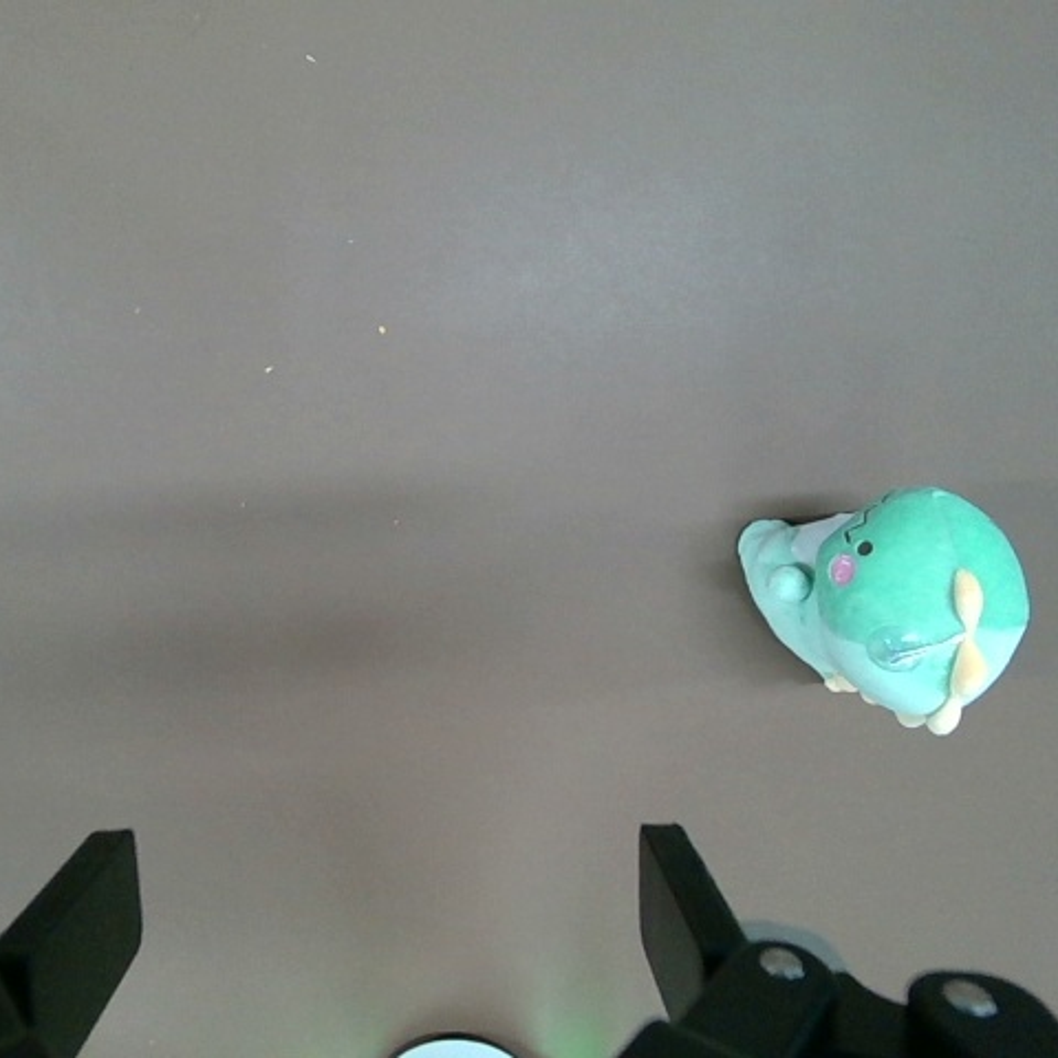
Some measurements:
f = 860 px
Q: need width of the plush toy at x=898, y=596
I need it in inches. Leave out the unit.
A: 5.3
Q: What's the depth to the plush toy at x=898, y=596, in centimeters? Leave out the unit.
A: 43.8
